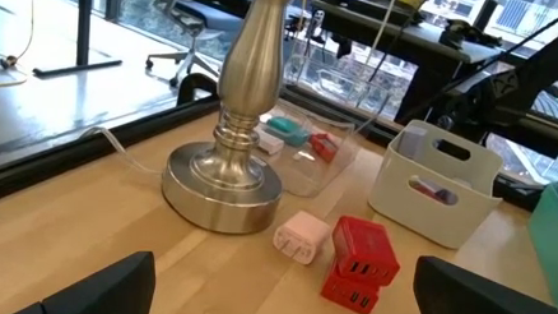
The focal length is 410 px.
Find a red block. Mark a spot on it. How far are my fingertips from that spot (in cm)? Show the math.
Where the fingertips would meet: pixel (282, 272), depth: about 11.0 cm
Red block: pixel (358, 262), depth: about 34.3 cm
Forward = object depth - fingertip depth = 34.3 - 11.0 = 23.3 cm
Right of the fingertips: about 8.5 cm
Down from the fingertips: about 3.3 cm
Total distance = sqrt(forward^2 + right^2 + down^2) = sqrt(23.3^2 + 8.5^2 + 3.3^2) = 25.0 cm
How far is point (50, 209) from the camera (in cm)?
37.1
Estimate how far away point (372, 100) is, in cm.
101.1
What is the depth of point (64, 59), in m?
3.07
